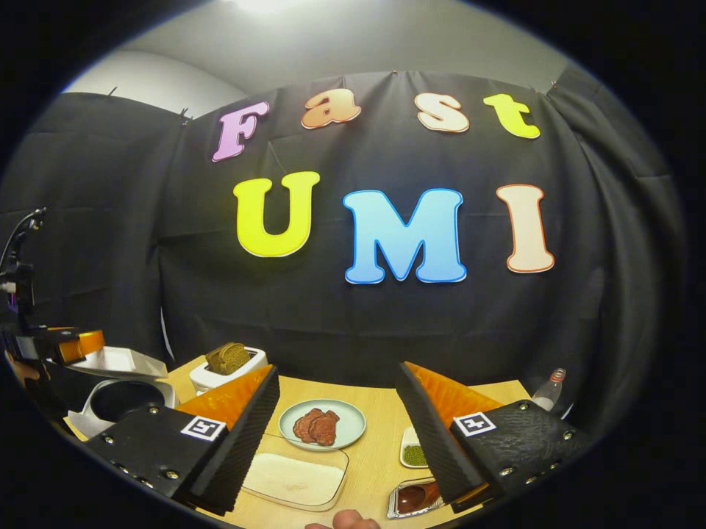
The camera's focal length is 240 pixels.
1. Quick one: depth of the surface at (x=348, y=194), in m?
0.687
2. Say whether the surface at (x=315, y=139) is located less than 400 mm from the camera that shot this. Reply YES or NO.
NO
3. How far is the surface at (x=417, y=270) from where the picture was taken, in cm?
64.1
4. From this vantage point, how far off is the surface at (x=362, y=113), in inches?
27.1
